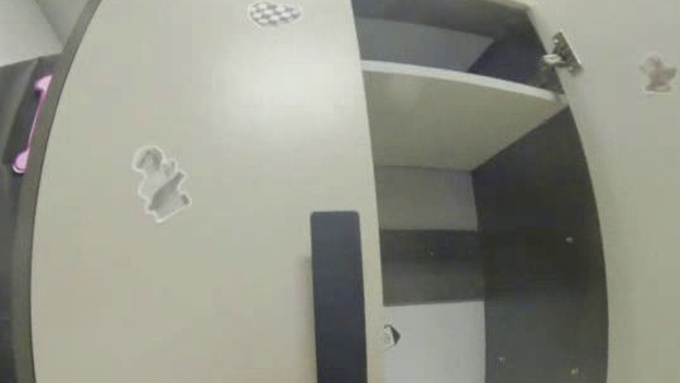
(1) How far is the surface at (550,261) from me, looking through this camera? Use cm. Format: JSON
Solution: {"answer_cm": 43.1}
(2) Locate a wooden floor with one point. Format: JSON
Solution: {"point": null}
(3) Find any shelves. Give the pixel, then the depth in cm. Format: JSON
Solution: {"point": [446, 113], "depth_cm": 45.7}
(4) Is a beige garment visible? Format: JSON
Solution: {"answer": false}
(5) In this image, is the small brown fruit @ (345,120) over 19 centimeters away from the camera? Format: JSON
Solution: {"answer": null}
